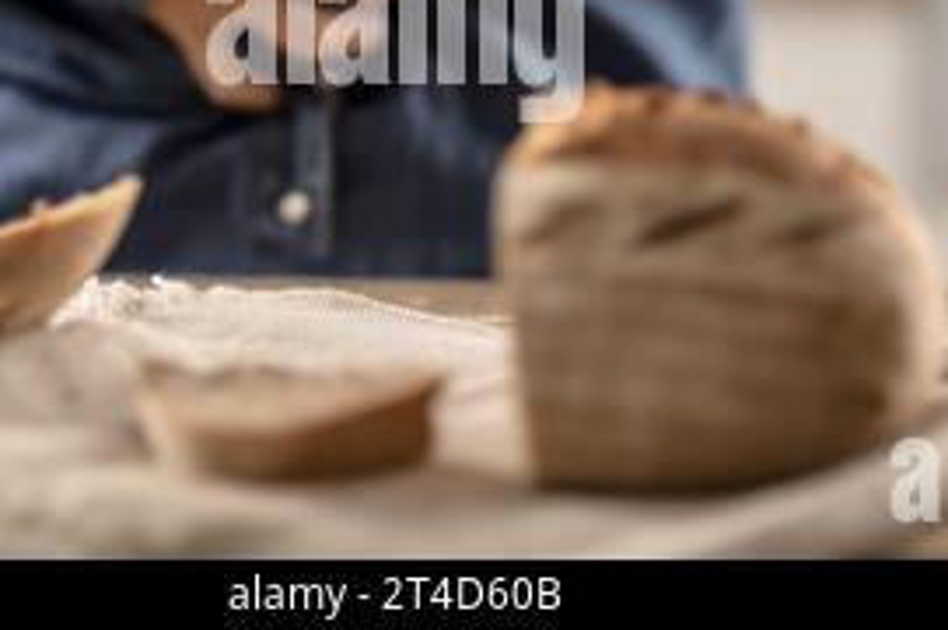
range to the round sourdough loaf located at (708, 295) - 1.36 meters
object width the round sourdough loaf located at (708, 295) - 0.15 meters
